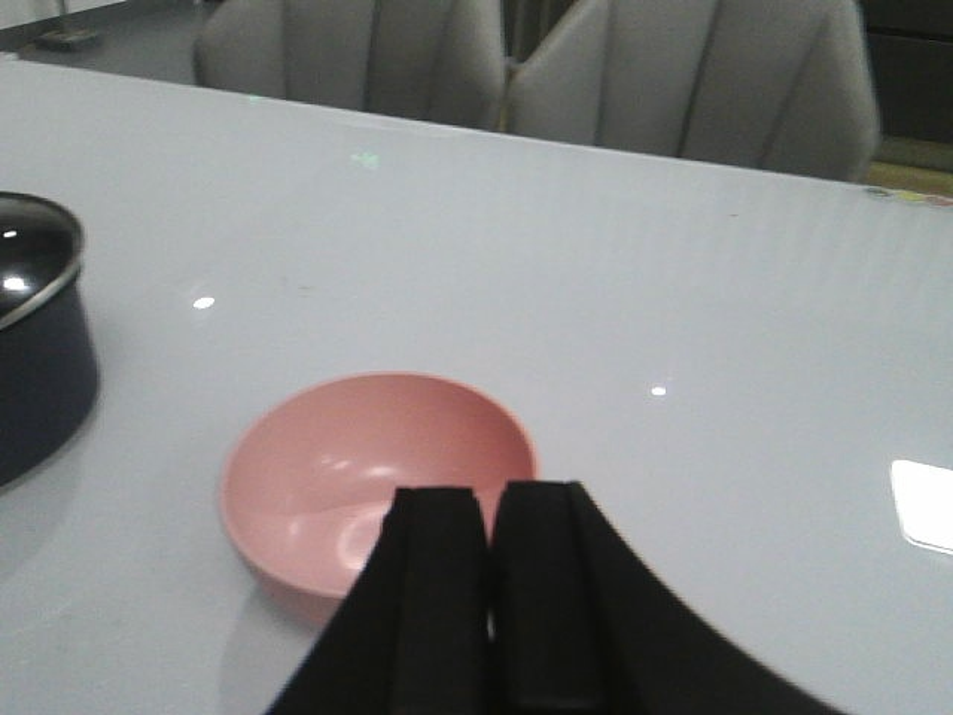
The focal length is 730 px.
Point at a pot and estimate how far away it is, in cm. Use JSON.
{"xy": [48, 361], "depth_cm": 36.1}
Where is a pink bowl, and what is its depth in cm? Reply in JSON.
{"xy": [316, 469], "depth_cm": 36.1}
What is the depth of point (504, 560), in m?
0.095
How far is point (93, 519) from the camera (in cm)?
35.6
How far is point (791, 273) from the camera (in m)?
0.602
